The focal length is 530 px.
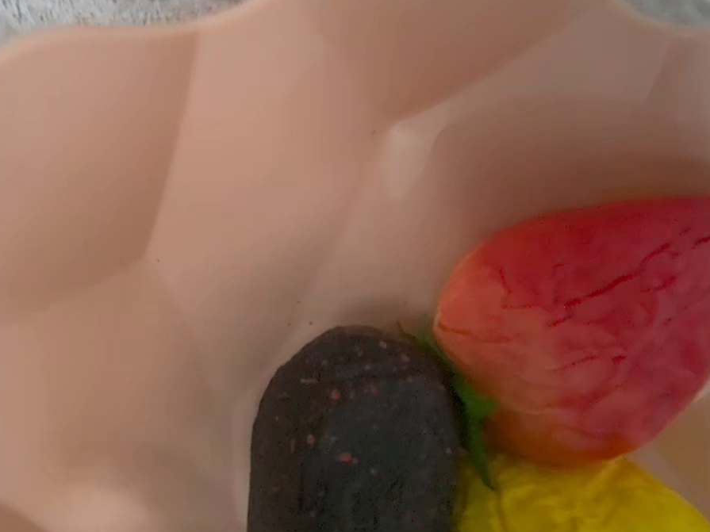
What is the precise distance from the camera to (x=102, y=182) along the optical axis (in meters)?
0.095

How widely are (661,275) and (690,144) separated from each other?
33 millimetres

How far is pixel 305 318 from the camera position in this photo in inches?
6.19

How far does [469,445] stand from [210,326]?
7.0 cm

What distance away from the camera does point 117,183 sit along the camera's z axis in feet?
0.322

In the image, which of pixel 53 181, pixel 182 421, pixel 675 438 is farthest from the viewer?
pixel 675 438

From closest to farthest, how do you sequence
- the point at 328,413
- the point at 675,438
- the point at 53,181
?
1. the point at 53,181
2. the point at 328,413
3. the point at 675,438

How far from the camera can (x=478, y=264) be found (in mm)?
141

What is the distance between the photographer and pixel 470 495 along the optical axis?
0.446ft

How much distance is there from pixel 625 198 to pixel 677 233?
0.057 ft

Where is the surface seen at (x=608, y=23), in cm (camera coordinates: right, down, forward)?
(5.2, -4.9, 13.3)

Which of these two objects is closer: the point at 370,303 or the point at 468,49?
the point at 468,49

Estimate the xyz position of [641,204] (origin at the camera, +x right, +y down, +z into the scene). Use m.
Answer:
(0.064, -0.013, 0.145)

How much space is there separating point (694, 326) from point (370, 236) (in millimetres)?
74

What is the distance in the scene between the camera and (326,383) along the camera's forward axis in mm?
120

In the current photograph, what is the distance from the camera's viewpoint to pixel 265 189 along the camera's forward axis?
0.428 ft

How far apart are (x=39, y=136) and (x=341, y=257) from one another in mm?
92

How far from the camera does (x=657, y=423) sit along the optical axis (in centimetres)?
13.7

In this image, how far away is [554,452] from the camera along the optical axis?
0.449 ft

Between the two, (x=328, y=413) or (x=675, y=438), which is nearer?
(x=328, y=413)

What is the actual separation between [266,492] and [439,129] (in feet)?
0.306

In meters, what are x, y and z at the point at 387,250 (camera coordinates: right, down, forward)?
(0.007, -0.004, 0.161)

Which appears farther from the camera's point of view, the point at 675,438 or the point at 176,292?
the point at 675,438
